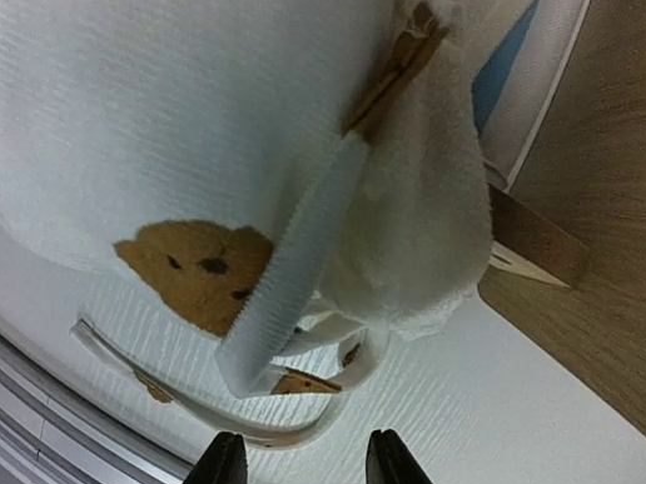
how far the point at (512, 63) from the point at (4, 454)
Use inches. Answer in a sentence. The real-world distance between the point at (512, 63) and the point at (4, 454) is approximately 13.9 inches.
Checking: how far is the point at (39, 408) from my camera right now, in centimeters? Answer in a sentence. The point at (39, 408) appears at a camera distance of 20.4 centimeters.
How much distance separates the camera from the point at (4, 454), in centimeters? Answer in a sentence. Measured from the camera, the point at (4, 454) is 21.0 centimeters away.
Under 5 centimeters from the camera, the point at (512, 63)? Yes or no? no
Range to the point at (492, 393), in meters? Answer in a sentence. From the lens, the point at (492, 393) is about 0.191 meters away.
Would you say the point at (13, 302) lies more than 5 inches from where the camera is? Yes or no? yes
